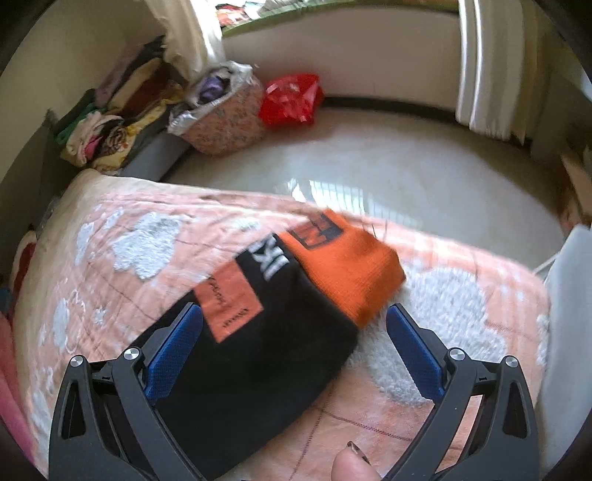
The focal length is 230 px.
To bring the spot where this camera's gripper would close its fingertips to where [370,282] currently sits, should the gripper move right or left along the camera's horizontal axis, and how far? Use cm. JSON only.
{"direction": "right", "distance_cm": 3.9}

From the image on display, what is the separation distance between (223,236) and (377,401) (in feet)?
0.508

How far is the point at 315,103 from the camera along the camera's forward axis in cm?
101.7

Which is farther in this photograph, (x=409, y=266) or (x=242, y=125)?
(x=242, y=125)

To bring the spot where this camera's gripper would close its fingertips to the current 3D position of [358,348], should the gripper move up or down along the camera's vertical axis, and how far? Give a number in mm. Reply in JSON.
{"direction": "down", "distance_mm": 21}

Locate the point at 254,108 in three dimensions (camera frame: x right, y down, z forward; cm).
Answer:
(-20.9, -69.1, 101.8)

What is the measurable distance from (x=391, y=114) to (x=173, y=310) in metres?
1.334

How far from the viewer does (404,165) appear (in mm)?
818

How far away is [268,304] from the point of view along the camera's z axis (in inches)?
5.09

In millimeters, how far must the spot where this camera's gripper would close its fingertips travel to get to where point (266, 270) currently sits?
30

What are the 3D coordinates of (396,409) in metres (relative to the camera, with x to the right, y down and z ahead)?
(0.051, 0.083, 0.082)

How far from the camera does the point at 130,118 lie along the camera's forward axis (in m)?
0.912

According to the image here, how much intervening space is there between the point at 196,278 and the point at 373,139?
1042 mm

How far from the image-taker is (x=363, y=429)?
79 mm

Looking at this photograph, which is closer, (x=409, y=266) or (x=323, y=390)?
(x=323, y=390)

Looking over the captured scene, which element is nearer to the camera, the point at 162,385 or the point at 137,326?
the point at 162,385

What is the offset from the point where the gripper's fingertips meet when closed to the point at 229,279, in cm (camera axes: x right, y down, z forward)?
(-4.5, -1.1, 1.8)

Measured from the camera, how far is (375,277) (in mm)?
115

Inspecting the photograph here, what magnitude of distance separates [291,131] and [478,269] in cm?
120.2

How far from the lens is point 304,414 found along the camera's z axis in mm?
94

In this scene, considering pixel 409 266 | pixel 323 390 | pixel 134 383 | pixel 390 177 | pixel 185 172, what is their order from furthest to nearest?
pixel 185 172 > pixel 390 177 > pixel 409 266 > pixel 323 390 > pixel 134 383

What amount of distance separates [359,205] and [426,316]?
705 mm

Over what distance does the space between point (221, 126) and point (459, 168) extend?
1159 mm

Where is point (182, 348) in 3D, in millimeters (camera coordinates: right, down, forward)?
(-51, 48, 86)

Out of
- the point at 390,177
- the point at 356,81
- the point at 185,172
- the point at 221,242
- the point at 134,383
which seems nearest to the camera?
the point at 134,383

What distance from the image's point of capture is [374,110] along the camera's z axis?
106.7cm

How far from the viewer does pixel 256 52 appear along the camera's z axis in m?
0.998
